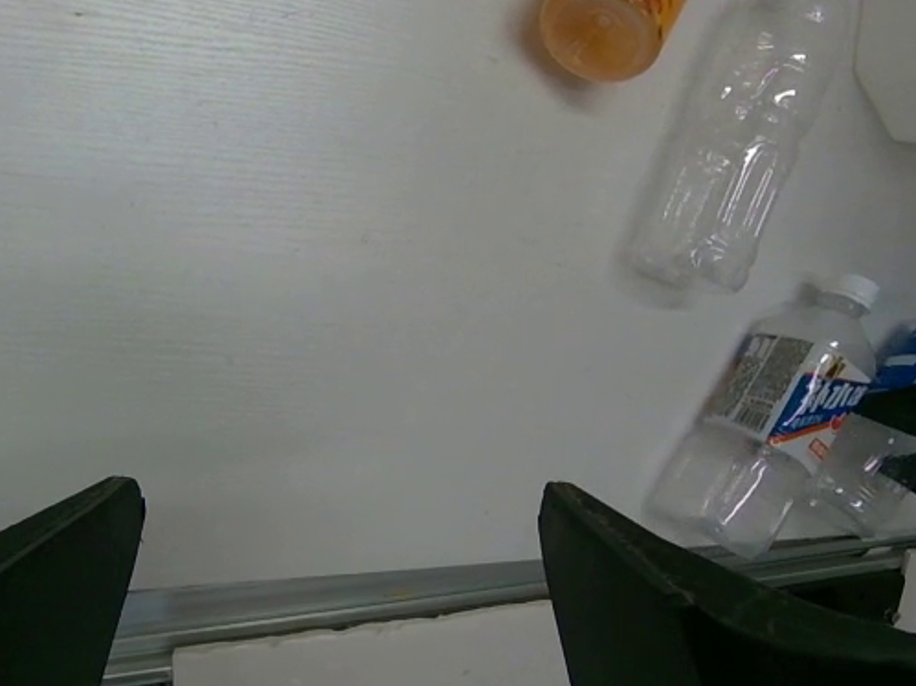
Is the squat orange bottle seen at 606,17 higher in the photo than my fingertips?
Yes.
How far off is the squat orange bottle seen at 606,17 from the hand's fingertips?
About 12 inches.
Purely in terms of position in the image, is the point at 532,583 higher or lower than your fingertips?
Lower.
